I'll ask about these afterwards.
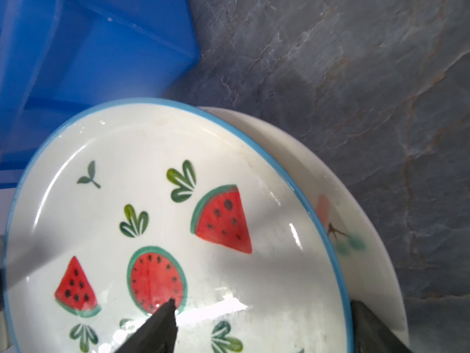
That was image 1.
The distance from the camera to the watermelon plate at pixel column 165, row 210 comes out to 121 millimetres.
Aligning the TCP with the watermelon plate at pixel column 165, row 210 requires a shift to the left.
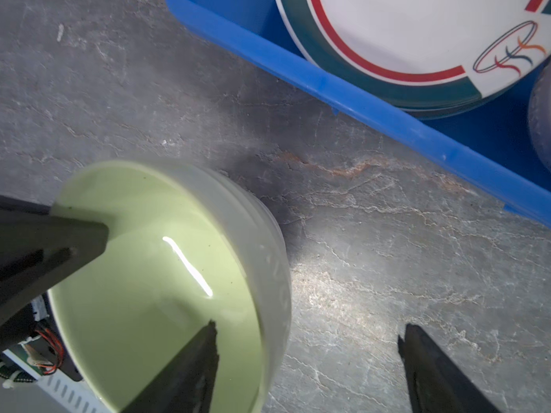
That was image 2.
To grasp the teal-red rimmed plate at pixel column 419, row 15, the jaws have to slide right.
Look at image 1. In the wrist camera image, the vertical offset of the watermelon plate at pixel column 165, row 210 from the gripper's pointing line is 23 millimetres up.
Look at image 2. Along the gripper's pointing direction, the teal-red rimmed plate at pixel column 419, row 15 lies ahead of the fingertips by 147 millimetres.
